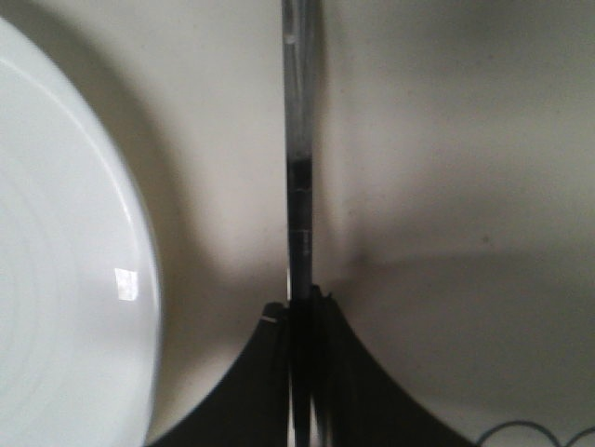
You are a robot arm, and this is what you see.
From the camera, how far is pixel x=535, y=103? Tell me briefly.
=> 11.8 cm, roughly.
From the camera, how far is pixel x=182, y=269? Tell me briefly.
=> 13.4 cm, roughly.
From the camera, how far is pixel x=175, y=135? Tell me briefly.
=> 13.1 cm, roughly.
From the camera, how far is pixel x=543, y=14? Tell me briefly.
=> 11.6 cm, roughly.
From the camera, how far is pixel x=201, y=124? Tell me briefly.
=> 13.0 cm, roughly.
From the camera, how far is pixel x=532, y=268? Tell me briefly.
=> 12.1 cm, roughly.
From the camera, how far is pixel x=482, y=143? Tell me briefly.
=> Approximately 12.0 cm.
